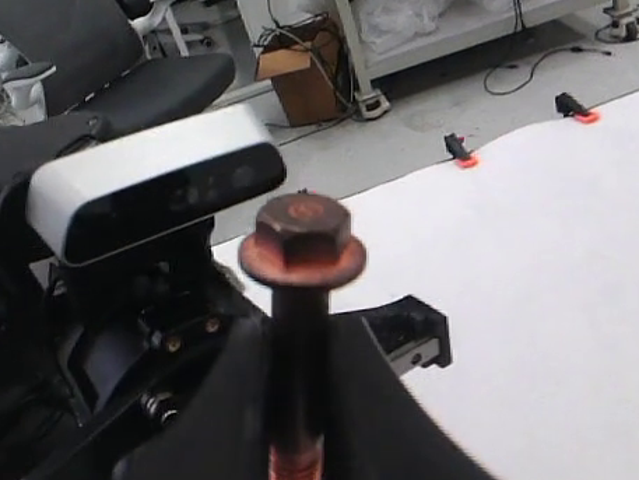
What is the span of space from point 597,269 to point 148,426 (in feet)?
1.389

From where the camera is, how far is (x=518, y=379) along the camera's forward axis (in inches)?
18.13

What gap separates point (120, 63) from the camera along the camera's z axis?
2176mm

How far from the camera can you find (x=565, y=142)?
0.655m

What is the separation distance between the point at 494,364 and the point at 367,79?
74.08 inches

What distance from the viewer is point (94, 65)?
6.885 ft

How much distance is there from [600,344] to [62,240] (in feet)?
1.298

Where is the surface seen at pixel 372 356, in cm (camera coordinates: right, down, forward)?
(0.8, 1.7, 10.2)

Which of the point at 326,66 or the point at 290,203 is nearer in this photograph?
the point at 290,203

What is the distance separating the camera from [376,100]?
229.7 cm

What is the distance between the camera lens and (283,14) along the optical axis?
248.1 cm

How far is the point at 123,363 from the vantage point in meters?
0.181

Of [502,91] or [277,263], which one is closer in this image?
[277,263]

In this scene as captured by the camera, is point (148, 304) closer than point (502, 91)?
Yes

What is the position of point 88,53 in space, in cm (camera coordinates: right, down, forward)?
(-72.3, -58.1, 209.0)

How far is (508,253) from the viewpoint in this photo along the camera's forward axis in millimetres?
557

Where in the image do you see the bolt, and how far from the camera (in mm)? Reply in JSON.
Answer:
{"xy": [301, 251], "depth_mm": 99}

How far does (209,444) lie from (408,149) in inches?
81.92
